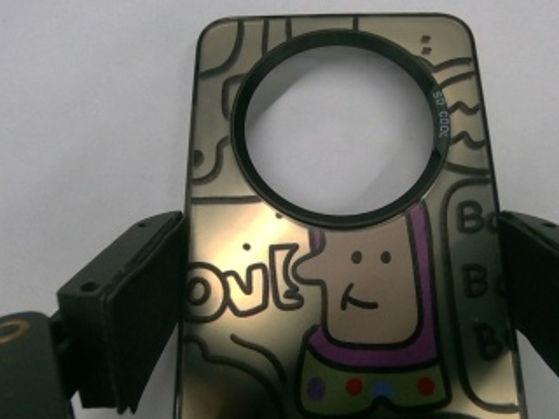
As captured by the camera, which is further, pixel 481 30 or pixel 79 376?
pixel 481 30

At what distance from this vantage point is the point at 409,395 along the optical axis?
82 mm

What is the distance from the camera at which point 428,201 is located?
9.2cm

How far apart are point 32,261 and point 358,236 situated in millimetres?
89

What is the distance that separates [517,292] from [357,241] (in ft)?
0.119

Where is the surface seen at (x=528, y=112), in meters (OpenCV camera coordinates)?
(0.074, -0.029, 0.108)

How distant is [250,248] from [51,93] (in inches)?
3.20

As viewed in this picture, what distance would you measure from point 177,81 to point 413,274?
88mm

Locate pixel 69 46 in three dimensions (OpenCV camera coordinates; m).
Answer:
(-0.066, -0.052, 0.122)

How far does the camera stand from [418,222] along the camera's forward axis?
0.091m

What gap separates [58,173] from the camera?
0.112m

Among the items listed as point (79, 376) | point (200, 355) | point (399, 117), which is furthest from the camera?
point (399, 117)

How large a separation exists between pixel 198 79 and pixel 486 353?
3.71 inches

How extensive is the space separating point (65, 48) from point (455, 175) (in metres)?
0.123

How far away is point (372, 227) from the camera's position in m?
0.092

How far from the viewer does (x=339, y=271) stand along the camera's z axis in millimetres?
90

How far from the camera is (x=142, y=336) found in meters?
0.069

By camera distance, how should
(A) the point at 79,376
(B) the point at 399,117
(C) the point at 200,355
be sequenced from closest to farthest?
1. (A) the point at 79,376
2. (C) the point at 200,355
3. (B) the point at 399,117

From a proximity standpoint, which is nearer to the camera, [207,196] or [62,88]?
[207,196]

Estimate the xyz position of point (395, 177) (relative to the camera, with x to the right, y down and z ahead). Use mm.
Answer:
(33, -9, 106)

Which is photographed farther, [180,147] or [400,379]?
[180,147]

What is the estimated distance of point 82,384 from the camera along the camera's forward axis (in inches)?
2.45

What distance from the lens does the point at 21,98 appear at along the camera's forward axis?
0.390 ft
